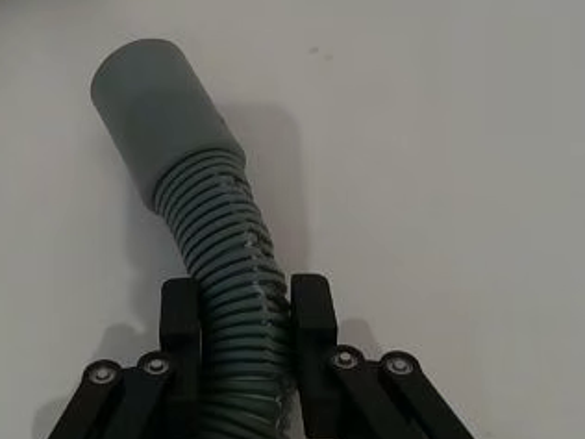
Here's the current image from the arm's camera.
[request] how far the wide cuff seen at <152, 104> from the surface at <576, 369>
In mm, please. Use a full sentence.
[reply] Going straight from the wide cuff seen at <152, 104> to the surface at <576, 369> covers 114 millimetres.
[request] From the camera, how far is the surface at <324, 4>? In mm, please. Use a full sentence.
[reply] The camera depth at the surface at <324, 4> is 205 millimetres.
[request] Estimate how far from the lens the wide cuff seen at <152, 104> is. In mm, please. Use a full sentence.
[reply] The wide cuff seen at <152, 104> lies at roughly 176 millimetres from the camera.
[request] What's the distance from my viewpoint to the surface at <345, 362>? In mm, please. Use a full sentence.
[reply] From the viewpoint of this photo, the surface at <345, 362> is 151 millimetres away.
[request] What's the depth of the surface at <374, 162> in this frame? In mm, please. Use a full sentence.
[reply] The surface at <374, 162> is at a depth of 185 millimetres.
[request] Could you estimate how far the surface at <4, 354> is from the camera? In mm, please. Use a full sentence.
[reply] From the viewpoint of this photo, the surface at <4, 354> is 161 millimetres away.
